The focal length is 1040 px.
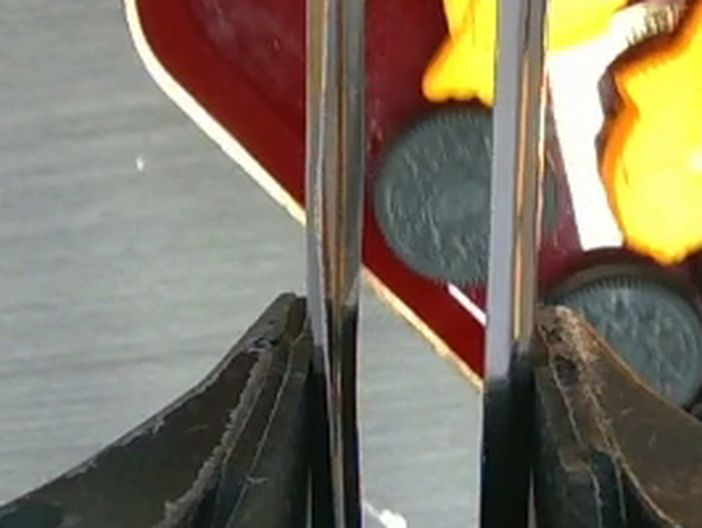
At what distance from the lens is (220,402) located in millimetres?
103

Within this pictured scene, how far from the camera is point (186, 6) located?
25.0 centimetres

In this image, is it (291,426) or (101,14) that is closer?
(291,426)

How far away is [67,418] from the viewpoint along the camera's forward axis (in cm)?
30.5

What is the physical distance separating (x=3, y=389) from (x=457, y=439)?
12.8 centimetres

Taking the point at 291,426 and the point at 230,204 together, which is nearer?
the point at 291,426

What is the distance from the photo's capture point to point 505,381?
10.8 cm

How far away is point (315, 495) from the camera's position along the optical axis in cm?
8.1

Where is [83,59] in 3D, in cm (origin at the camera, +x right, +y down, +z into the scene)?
(-6.7, -5.2, 26.4)

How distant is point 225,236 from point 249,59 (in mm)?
49

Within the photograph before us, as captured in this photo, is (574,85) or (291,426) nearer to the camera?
(291,426)

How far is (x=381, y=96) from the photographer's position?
0.841ft

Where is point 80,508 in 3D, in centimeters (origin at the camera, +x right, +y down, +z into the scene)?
(-1.9, 1.7, 7.5)

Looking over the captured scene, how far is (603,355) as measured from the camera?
114mm

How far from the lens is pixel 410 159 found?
0.820ft

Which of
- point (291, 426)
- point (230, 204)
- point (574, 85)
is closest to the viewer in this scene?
point (291, 426)

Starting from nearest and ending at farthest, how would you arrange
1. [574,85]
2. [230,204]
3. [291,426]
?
[291,426], [574,85], [230,204]

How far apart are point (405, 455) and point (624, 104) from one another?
11.9cm

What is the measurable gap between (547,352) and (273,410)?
0.033 metres

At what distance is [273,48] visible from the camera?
0.837ft

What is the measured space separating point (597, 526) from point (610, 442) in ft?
0.066

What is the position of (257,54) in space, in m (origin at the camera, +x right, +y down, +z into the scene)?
(-0.023, -0.052, 0.256)

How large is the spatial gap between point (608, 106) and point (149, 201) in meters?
0.121
